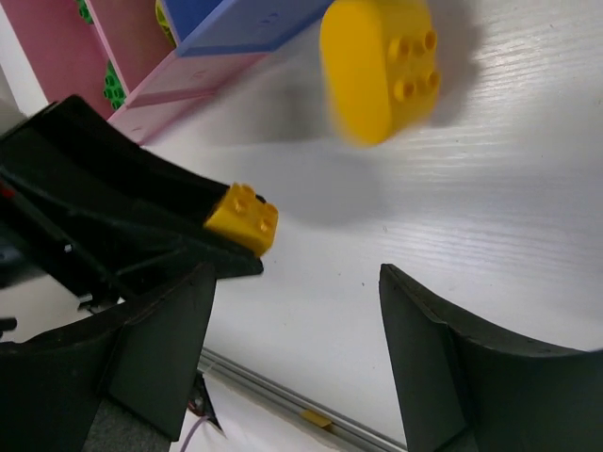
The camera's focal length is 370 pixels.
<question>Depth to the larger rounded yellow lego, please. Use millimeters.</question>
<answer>154 mm</answer>
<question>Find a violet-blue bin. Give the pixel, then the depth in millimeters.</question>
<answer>(255, 28), 201 mm</answer>
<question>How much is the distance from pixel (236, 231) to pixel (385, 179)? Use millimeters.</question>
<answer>101 mm</answer>
